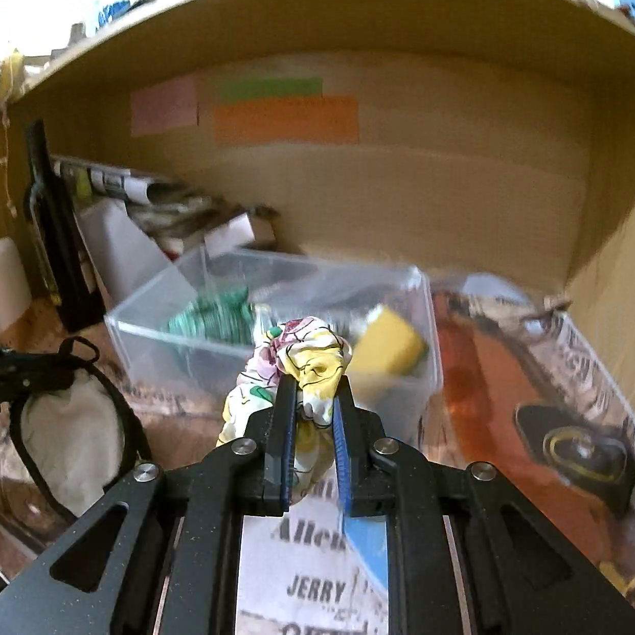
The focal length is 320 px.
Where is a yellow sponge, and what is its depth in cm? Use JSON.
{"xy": [390, 347], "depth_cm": 20.4}
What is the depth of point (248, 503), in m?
0.063
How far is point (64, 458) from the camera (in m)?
0.133
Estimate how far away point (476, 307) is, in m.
0.401
